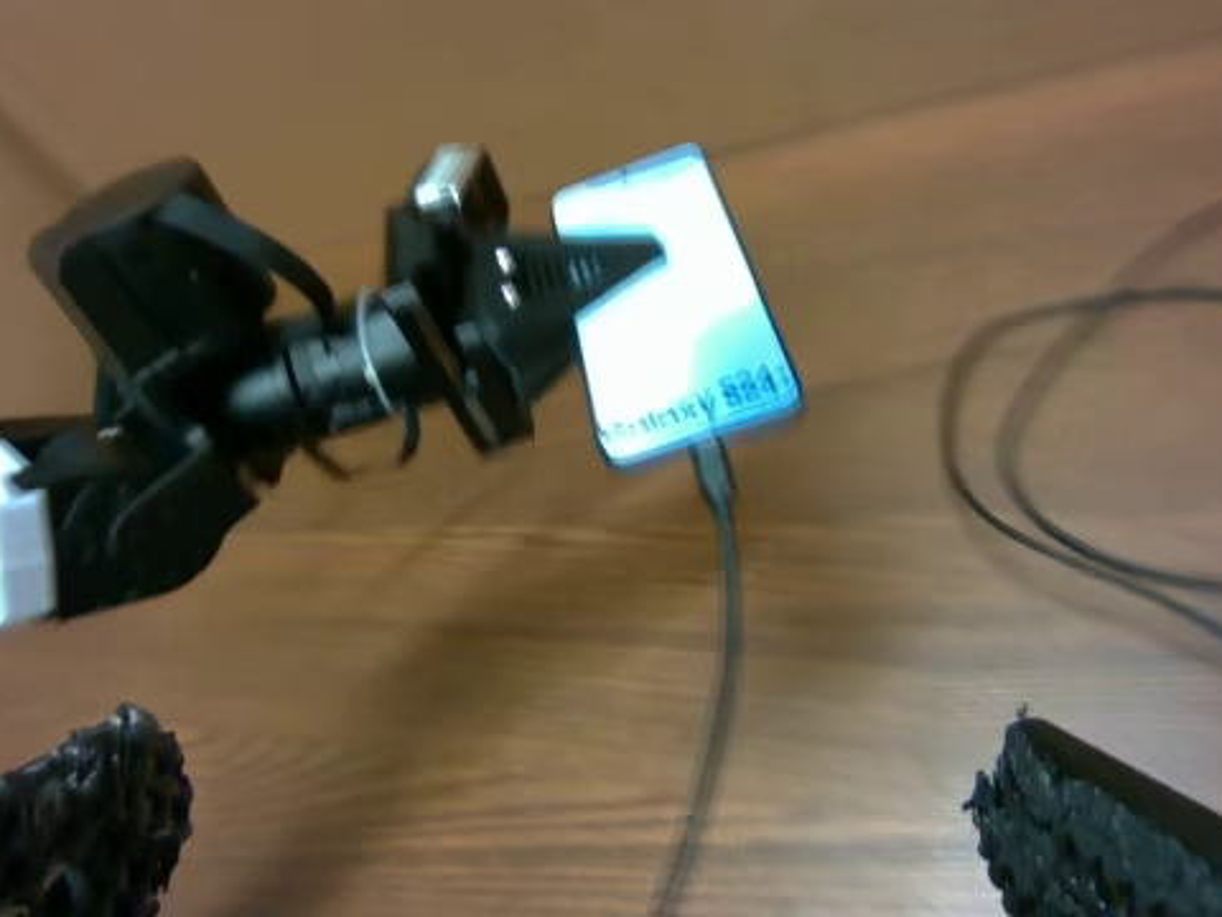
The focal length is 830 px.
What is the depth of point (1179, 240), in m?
0.492
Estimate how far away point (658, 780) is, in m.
0.447
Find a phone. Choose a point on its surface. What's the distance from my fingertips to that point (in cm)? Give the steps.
Where the fingertips would meet: at (596, 759), depth ~ 9.5 cm
Phone: at (688, 365), depth ~ 30.3 cm
Forward = object depth - fingertip depth = 30.3 - 9.5 = 20.8 cm
Right of the fingertips ~ 3.3 cm
Down from the fingertips ~ -6.8 cm
Straight-line distance = sqrt(forward**2 + right**2 + down**2) = sqrt(20.8**2 + 3.3**2 + (-6.8)**2) = 22.1 cm
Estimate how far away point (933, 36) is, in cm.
61.1
